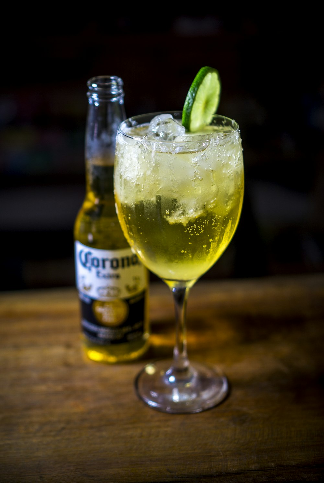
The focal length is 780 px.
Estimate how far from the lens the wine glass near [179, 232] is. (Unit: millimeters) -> 548
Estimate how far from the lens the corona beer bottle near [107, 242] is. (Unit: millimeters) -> 643
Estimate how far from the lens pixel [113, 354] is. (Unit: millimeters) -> 654
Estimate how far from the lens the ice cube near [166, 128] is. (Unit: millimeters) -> 557
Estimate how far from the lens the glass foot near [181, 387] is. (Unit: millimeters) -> 615
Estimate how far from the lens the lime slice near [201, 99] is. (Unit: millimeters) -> 560
